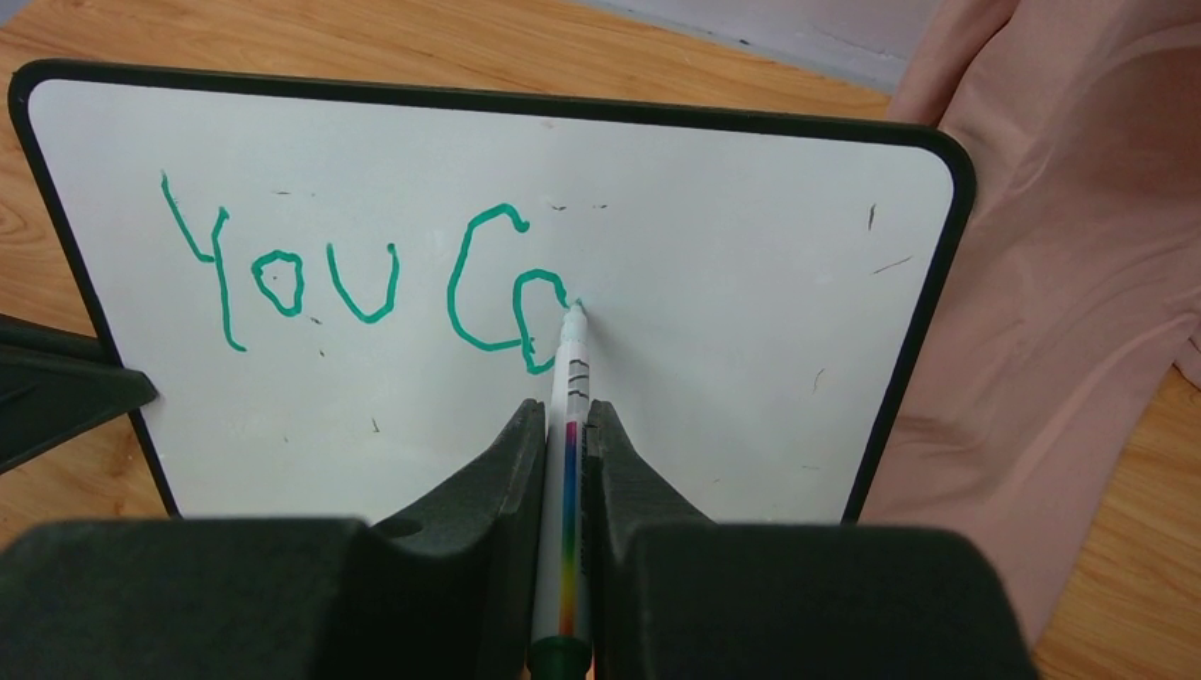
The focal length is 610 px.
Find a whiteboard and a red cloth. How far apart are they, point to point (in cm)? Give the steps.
Whiteboard: at (327, 233), depth ≈ 20.0 cm
Red cloth: at (1057, 81), depth ≈ 14.3 cm
Difference in the image plane ≈ 20.0 cm
Depth difference = 20.0 - 14.3 = 5.7 cm
Straight-line distance = √(difference in the image plane² + depth difference²) = √(20.0² + 5.7²) = 20.8 cm
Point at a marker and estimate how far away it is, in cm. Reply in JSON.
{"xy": [561, 631], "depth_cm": 8.4}
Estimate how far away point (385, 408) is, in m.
0.232
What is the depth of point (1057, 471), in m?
0.296
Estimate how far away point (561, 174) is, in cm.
18.3
